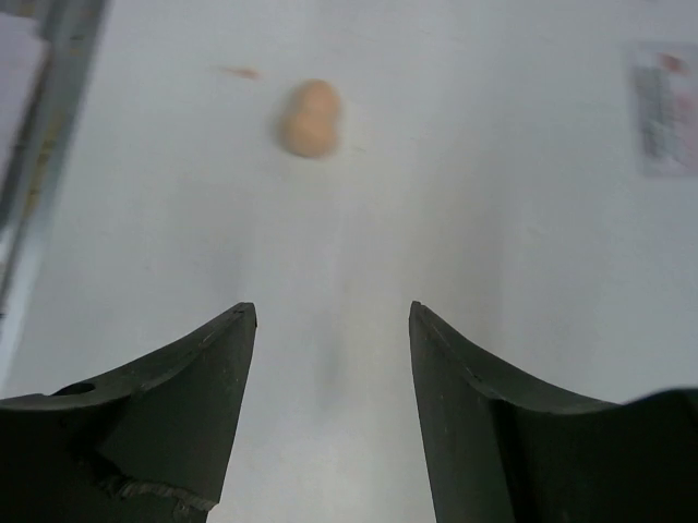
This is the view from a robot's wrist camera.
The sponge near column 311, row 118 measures 46 millimetres across.
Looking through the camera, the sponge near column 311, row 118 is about 328 millimetres away.
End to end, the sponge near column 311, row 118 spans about 65 millimetres.
